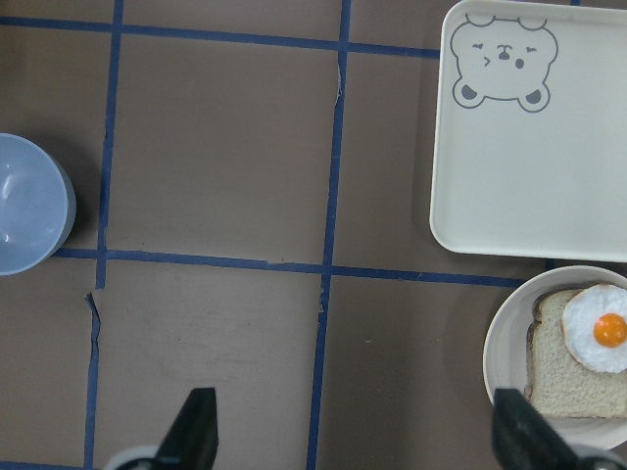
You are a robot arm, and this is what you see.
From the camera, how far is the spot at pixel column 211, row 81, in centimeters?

47.7 cm

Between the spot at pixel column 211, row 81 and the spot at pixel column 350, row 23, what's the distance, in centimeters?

15.9 cm

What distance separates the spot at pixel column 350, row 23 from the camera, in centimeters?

47.8 cm

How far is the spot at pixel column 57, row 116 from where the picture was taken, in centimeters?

47.4 cm

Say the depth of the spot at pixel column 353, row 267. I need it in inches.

19.1 in

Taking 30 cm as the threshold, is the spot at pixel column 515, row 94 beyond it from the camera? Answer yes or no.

Yes

